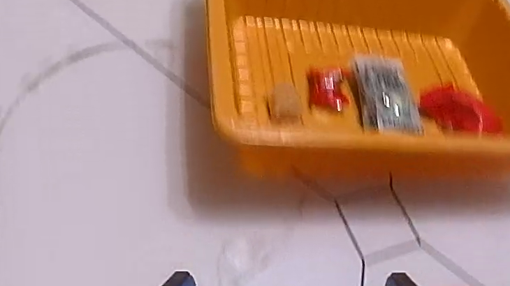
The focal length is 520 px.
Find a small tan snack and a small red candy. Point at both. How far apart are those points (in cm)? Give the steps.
Small tan snack: at (283, 100), depth: about 36.6 cm
Small red candy: at (328, 88), depth: about 37.8 cm
Offset across the image: about 3.3 cm
Depth offset = 37.8 - 36.6 = 1.2 cm
Distance = sqrt(offset across the image^2 + depth offset^2) = sqrt(3.3^2 + 1.2^2) = 3.5 cm
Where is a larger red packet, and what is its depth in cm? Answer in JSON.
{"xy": [460, 113], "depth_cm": 38.9}
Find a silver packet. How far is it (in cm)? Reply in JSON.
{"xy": [385, 95], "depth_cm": 37.7}
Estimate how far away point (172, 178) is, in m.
0.324
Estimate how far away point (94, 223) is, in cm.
29.0
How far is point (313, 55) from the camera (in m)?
0.425
